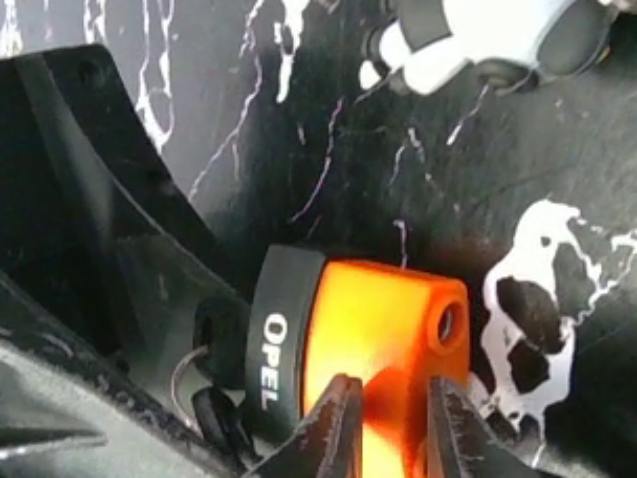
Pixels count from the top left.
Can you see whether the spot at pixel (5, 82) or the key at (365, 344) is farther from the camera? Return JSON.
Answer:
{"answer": "spot at pixel (5, 82)"}
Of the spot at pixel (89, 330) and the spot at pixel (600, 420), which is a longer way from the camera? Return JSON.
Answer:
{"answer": "spot at pixel (89, 330)"}
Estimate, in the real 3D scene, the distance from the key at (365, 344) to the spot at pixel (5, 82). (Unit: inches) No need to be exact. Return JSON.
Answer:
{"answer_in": 5}
